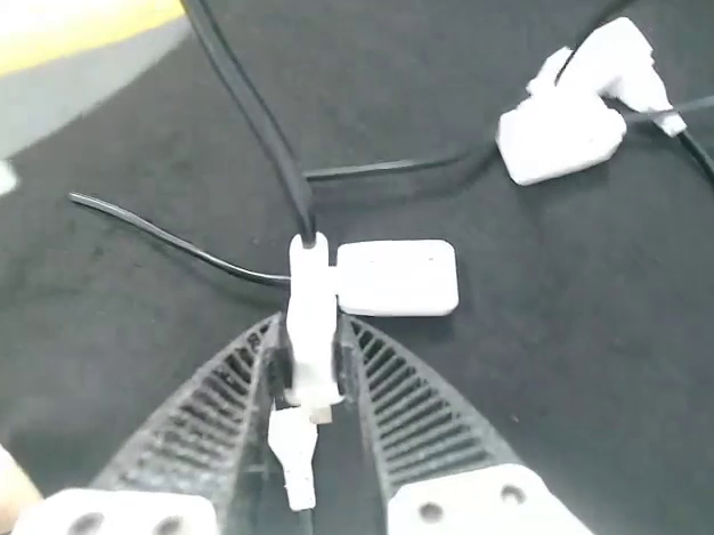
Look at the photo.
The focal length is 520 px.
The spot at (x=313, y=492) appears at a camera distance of 206 millimeters.
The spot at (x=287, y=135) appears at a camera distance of 266 millimeters.
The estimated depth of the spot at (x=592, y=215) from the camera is 246 millimeters.
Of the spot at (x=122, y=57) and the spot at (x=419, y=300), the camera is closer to the spot at (x=419, y=300).
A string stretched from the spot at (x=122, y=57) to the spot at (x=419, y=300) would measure 214 millimeters.
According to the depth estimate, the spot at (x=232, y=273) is 239 millimeters from the camera.
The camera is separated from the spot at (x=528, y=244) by 242 millimeters.
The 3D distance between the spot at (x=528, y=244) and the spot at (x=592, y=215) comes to 34 millimeters.
